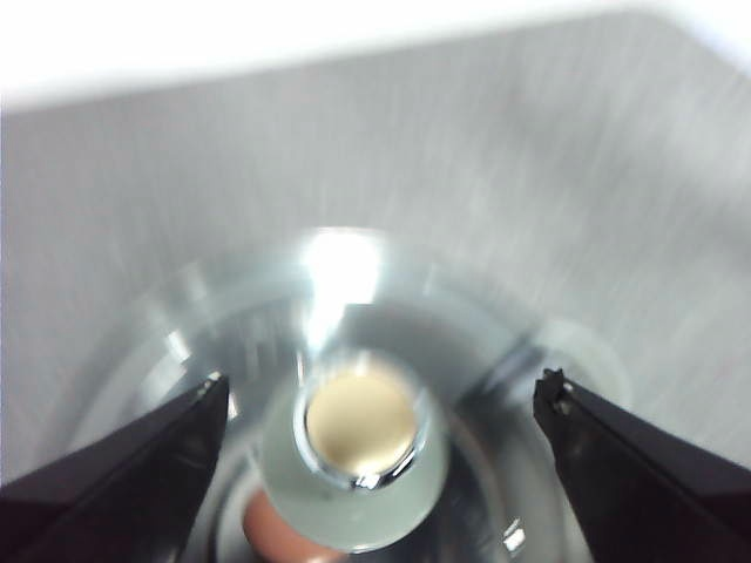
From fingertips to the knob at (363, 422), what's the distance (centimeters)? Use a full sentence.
Right now, the knob at (363, 422) is 5.4 cm from the gripper tips.
